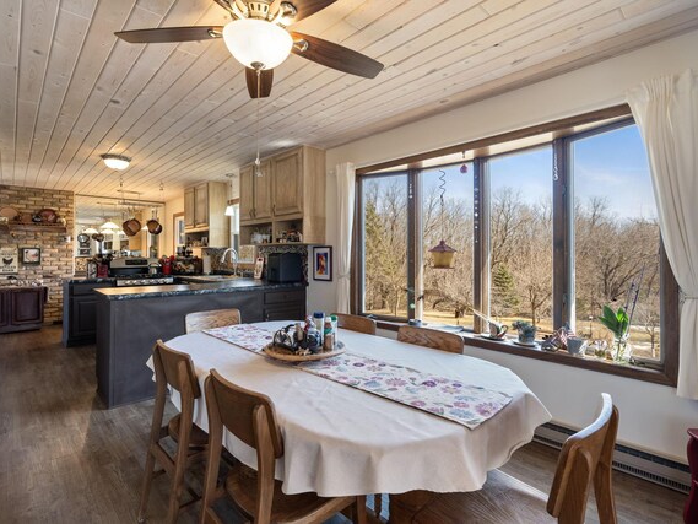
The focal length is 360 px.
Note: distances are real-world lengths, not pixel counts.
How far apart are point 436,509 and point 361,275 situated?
2.79 metres

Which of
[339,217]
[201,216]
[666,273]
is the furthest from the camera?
[201,216]

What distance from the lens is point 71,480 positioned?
2013 millimetres

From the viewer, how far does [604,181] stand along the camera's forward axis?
2381 millimetres

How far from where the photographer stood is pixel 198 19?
1826mm

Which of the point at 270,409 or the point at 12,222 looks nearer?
the point at 270,409

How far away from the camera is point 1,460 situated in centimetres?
220

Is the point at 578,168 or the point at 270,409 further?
the point at 578,168

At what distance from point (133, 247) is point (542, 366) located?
10.4 m

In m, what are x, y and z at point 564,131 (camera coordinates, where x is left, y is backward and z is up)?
(-1.46, -2.44, 0.88)

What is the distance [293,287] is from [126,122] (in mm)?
2331

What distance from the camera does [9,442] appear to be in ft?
7.93

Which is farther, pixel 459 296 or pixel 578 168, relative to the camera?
pixel 459 296

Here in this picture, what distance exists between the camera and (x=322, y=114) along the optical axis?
10.3ft

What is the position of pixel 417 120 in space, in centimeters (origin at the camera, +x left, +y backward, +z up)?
(-61, -321, 126)

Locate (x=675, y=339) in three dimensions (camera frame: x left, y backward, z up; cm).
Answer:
(-180, -199, -43)

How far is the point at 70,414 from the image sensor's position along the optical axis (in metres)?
2.86

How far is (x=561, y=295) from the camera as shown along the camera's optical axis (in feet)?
8.36

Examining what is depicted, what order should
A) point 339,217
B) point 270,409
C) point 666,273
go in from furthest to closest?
point 339,217
point 666,273
point 270,409

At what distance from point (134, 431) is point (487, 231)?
3114mm

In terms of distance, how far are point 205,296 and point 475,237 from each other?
256 cm

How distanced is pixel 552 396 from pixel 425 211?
5.99ft

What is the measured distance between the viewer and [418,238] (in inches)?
136
